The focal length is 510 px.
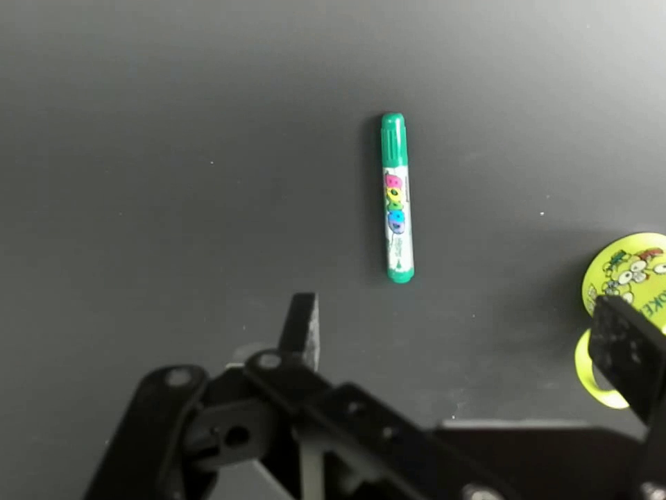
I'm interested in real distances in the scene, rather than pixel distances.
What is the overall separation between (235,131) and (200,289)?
0.124m

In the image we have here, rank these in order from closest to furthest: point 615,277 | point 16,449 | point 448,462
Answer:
point 448,462 < point 615,277 < point 16,449

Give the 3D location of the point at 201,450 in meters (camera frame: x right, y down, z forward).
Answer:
(-0.028, 0.043, 0.112)

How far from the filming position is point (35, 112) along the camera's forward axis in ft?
1.110

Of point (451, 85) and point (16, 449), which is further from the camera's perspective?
point (16, 449)

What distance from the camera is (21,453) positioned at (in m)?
0.454

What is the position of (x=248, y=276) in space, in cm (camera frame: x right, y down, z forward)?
(-6.3, 2.0, 38.6)

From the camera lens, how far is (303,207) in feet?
1.195

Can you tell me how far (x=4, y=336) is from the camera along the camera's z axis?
40.5 centimetres

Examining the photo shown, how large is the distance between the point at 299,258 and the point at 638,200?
254 millimetres

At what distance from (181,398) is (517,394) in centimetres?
39.4

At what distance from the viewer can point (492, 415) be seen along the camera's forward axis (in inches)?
17.45

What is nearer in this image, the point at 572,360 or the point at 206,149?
the point at 206,149

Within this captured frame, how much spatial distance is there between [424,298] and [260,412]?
0.295 m

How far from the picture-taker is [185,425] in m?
0.096

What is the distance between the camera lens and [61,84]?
331 millimetres

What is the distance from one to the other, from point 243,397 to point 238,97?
26.0 centimetres

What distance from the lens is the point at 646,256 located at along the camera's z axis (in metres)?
0.344

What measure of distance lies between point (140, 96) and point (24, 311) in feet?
0.627

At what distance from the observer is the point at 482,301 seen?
0.396 meters

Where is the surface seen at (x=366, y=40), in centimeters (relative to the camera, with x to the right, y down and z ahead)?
(2.1, -13.2, 32.1)

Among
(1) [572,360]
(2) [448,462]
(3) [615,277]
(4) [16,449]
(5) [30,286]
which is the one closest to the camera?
(2) [448,462]

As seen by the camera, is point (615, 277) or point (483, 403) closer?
point (615, 277)
